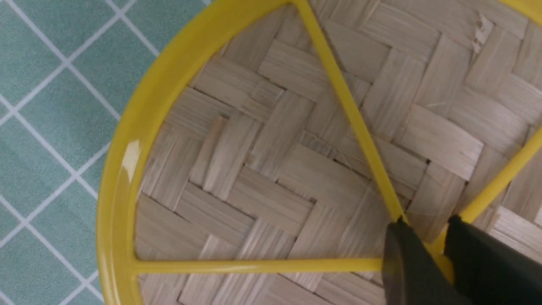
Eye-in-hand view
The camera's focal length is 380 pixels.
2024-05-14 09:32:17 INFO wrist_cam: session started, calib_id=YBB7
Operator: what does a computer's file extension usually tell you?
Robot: It usually tells you what type of file it is.
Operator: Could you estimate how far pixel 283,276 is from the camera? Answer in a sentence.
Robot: From the viewpoint of this photo, pixel 283,276 is 19.1 centimetres away.
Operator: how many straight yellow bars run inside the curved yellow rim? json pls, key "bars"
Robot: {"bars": 3}
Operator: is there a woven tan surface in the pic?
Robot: Yes, there's a woven tan surface in view.
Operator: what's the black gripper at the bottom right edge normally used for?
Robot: It's normally used for grasping and holding objects.
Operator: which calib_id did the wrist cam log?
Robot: The logged calib_id is YBB7.
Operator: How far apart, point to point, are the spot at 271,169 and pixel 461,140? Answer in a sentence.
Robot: The distance of the spot at 271,169 from pixel 461,140 is about 9.3 centimetres.
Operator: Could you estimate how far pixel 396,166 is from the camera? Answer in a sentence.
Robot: Pixel 396,166 sits 18.8 centimetres from the camera.
